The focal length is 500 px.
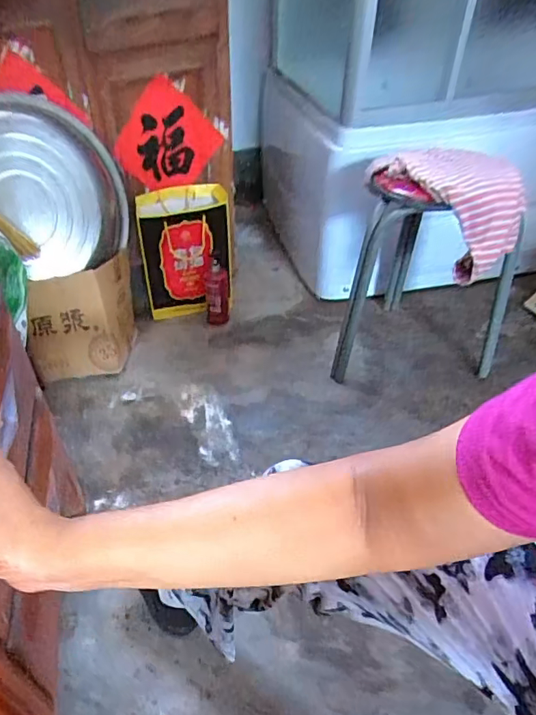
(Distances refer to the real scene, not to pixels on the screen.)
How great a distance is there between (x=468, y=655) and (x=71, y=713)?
0.634m

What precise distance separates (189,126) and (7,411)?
1.045 metres

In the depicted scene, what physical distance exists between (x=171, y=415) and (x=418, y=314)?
739 millimetres

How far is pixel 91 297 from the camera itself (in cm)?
125.1

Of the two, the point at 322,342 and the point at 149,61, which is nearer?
the point at 149,61

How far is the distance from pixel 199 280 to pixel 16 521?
1.255 meters

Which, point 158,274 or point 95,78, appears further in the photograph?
point 158,274

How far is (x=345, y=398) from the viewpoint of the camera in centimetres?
127.3

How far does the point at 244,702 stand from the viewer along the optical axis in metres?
0.712

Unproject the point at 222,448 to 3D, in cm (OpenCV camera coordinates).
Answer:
(-10.6, 21.2, 113.4)

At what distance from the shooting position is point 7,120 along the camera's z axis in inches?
45.31

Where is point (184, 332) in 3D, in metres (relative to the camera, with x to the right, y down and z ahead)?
(-0.248, -0.061, 1.468)

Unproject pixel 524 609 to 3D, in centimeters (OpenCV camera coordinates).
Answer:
(22.6, 22.7, 45.4)

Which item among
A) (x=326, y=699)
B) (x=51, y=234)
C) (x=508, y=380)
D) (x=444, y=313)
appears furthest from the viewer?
(x=444, y=313)

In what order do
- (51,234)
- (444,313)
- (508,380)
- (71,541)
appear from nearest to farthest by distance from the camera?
(71,541) → (51,234) → (508,380) → (444,313)

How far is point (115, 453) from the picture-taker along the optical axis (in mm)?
1088

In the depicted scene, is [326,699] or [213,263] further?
[213,263]

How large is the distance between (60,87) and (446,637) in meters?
1.376

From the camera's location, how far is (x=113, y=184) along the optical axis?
4.405 feet

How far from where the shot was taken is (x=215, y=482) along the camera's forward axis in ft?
3.401

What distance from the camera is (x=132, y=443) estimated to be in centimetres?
113.0

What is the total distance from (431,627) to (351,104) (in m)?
1.985

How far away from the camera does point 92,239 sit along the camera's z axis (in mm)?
1272
